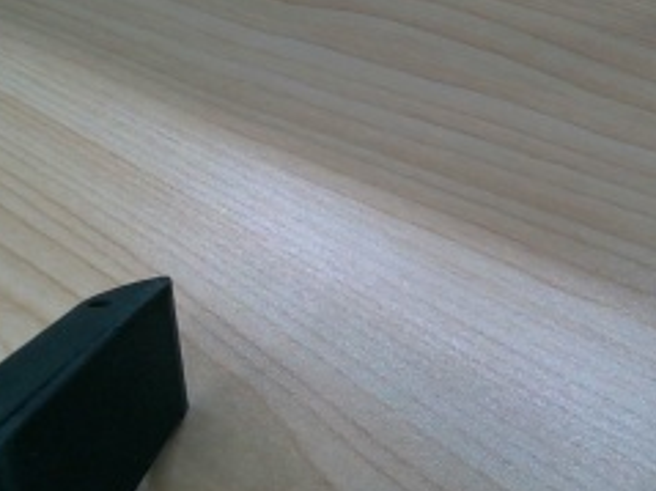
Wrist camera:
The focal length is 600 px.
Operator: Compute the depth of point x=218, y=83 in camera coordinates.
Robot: 19.0 cm
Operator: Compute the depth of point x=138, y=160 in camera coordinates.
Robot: 17.2 cm
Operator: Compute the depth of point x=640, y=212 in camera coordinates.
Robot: 14.3 cm
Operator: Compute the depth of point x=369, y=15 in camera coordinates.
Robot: 20.7 cm
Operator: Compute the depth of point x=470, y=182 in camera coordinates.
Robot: 15.5 cm
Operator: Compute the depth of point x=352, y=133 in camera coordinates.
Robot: 17.1 cm
